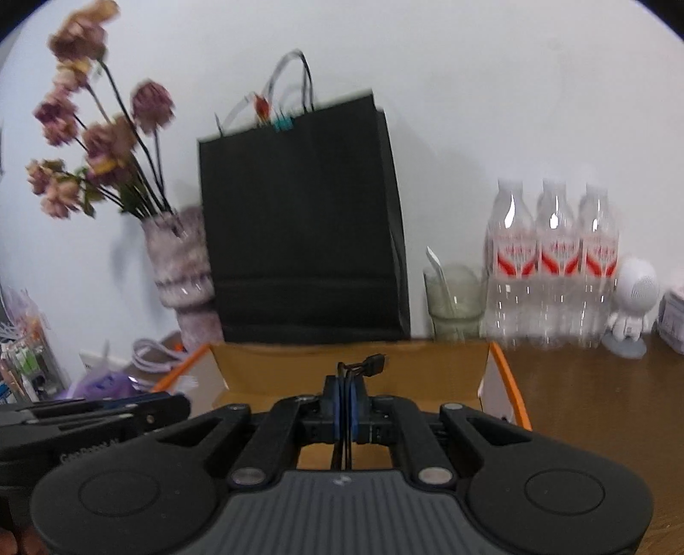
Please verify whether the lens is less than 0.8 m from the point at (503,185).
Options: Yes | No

Yes

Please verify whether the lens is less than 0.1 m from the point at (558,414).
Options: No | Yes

No

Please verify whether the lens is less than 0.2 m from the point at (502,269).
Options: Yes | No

No

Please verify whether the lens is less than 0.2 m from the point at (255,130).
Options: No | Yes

No

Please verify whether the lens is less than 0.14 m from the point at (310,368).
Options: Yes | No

No

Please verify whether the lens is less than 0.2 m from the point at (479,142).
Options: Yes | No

No

